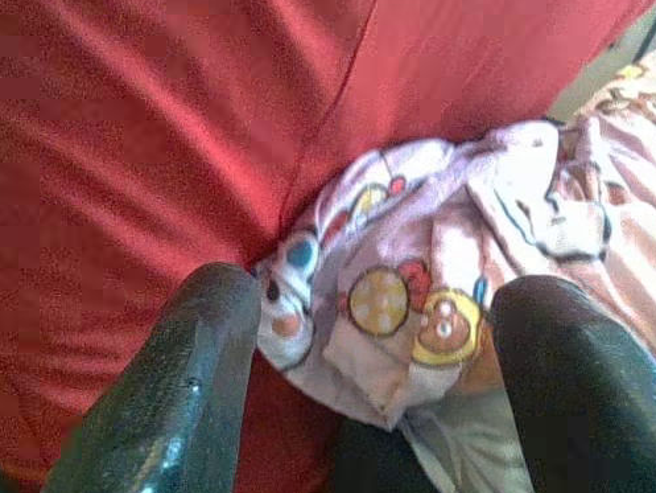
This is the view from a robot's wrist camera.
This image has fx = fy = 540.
Between the red cushion @ (111, 123) and the point at (525, 457), the object deeper in the scene is the red cushion @ (111, 123).
The red cushion @ (111, 123) lies at a distance from the point at (474, 386) of about 353 millimetres.
Comparing the point at (226, 440) and the point at (366, 385), the smaller distance from the camera belongs to the point at (226, 440).
Between the point at (354, 86) and the point at (193, 320), the one more in the foreground is the point at (193, 320).
